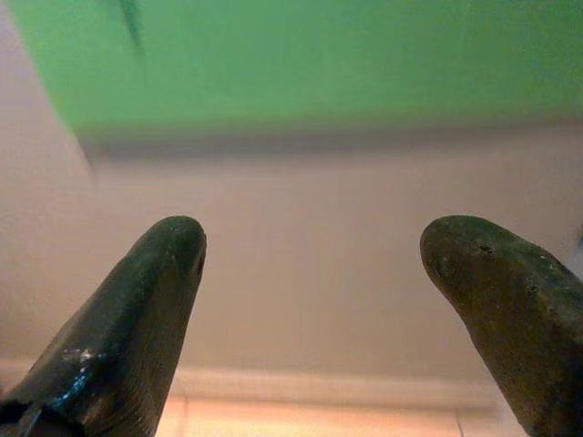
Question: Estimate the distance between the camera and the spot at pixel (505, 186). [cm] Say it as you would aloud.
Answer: forty centimetres

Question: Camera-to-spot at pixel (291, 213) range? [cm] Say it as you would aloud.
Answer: forty-five centimetres

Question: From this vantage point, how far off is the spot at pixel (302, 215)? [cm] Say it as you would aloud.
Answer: forty-five centimetres

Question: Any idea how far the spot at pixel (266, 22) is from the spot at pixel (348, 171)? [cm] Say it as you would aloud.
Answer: seventeen centimetres

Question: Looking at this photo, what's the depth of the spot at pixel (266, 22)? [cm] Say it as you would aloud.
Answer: thirty-two centimetres

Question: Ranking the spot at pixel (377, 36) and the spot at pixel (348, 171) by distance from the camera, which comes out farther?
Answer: the spot at pixel (348, 171)

